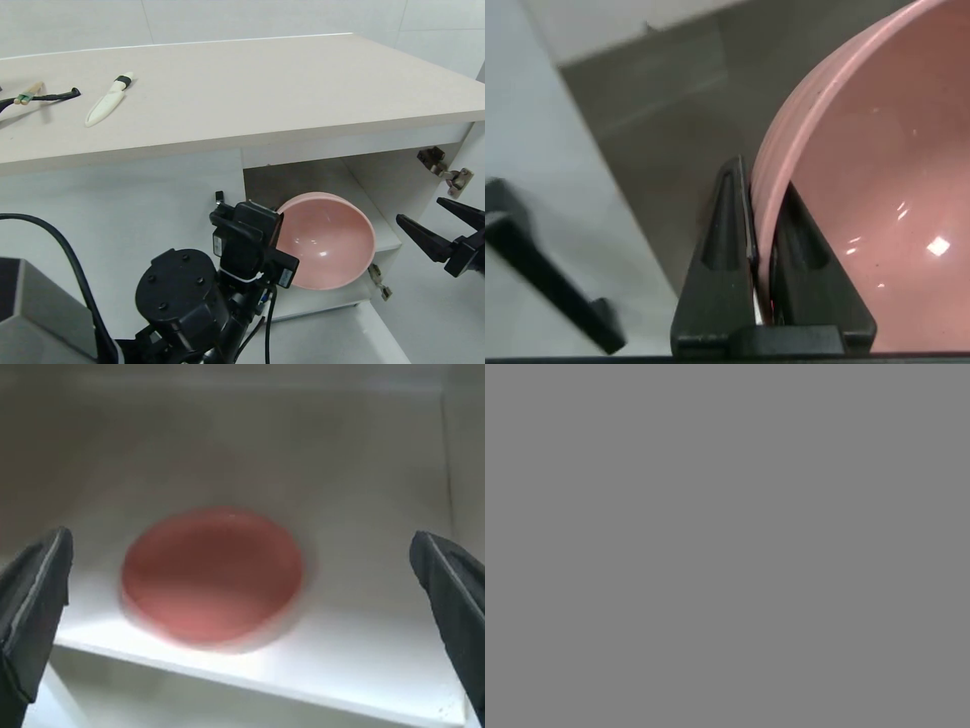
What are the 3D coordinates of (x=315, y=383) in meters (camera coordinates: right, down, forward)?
(0.112, -0.252, 0.707)

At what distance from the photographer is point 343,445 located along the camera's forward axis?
2.081 feet

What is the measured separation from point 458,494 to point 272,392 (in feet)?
1.139

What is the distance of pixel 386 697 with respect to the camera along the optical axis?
14.64 inches

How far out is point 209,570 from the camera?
0.449 metres

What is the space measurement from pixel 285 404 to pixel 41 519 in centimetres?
40.0

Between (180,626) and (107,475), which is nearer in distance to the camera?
(180,626)

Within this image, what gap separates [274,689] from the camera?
0.378 m

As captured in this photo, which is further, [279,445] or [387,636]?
[279,445]

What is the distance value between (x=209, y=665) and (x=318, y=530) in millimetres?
217

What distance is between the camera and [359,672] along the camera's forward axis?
38.9cm

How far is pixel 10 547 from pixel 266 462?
34.8 centimetres

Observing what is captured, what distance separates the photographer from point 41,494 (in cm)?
58.1

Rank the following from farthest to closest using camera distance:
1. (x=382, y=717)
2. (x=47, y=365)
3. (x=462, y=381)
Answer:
(x=47, y=365) → (x=462, y=381) → (x=382, y=717)

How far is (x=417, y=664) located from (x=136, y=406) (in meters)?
0.572

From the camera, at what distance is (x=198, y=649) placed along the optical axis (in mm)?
401

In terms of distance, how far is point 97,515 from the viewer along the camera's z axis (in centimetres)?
55.6

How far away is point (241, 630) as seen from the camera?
40.4 centimetres

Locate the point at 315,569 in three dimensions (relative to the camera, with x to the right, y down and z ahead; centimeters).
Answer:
(7.6, 2.5, 47.9)

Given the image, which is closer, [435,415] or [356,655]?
[356,655]

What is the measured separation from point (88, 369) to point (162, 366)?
13.3 cm

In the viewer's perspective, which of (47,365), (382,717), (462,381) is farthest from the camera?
(47,365)

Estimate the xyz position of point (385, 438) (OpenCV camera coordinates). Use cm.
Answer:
(19.8, -14.9, 64.0)
